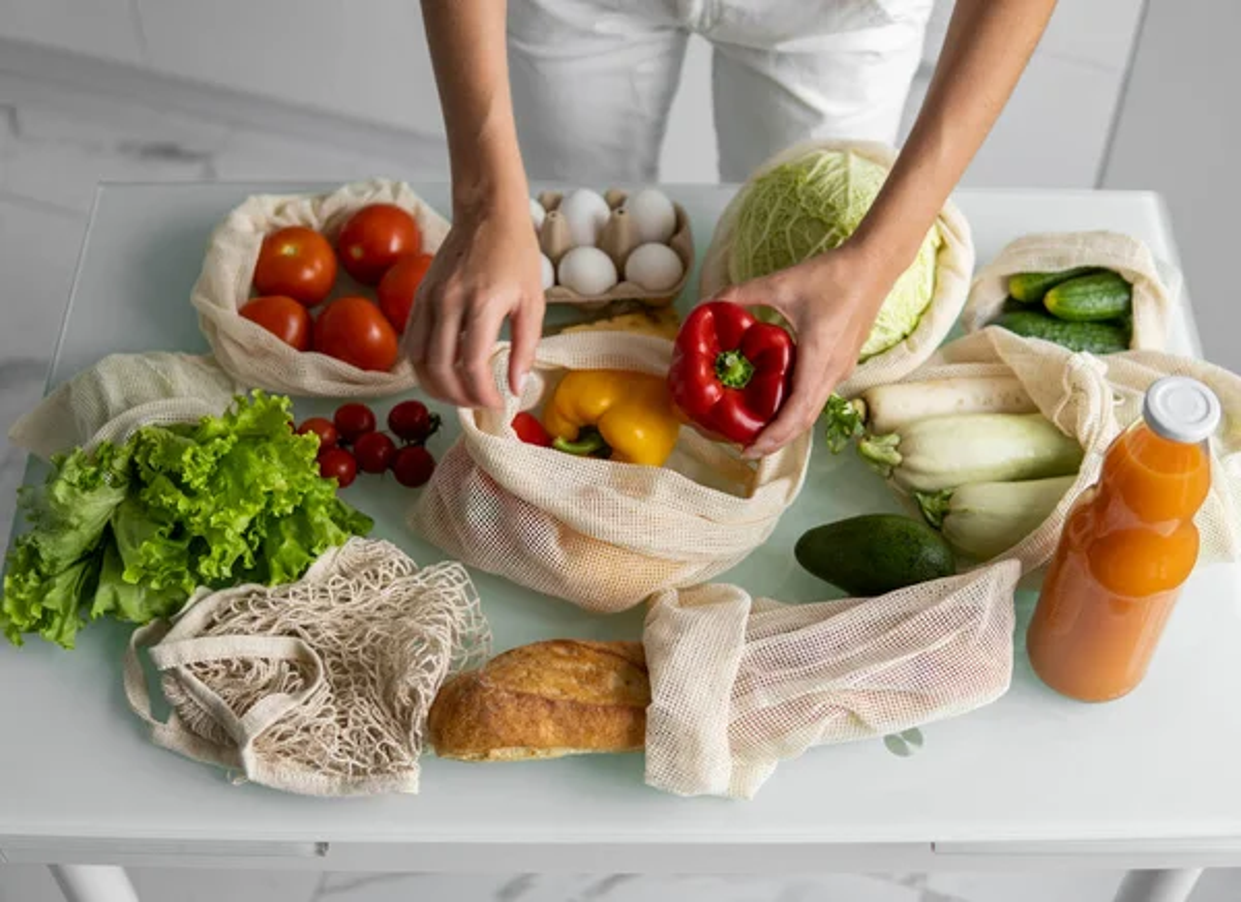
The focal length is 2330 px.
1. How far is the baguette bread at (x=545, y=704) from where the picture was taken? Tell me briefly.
The depth is 4.9 feet.
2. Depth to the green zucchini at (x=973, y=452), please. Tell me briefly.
The camera is 5.2 feet from the green zucchini at (x=973, y=452).
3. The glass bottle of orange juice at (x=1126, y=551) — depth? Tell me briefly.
Maybe 4.6 feet.
